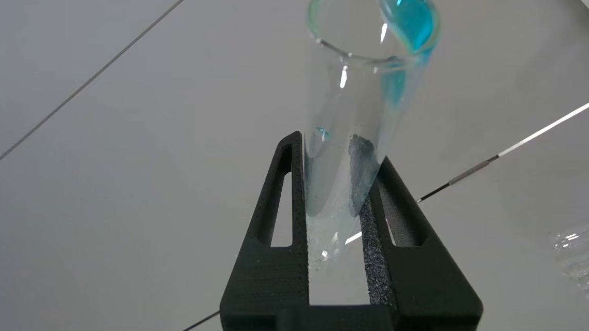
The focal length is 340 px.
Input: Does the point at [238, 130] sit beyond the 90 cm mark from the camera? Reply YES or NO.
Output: NO
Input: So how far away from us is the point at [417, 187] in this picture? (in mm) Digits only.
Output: 368
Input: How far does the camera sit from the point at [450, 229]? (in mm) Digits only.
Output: 357
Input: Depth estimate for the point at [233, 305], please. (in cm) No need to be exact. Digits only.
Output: 7
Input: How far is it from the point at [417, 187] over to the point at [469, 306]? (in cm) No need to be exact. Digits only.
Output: 32
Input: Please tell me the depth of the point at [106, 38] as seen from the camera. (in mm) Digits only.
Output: 473
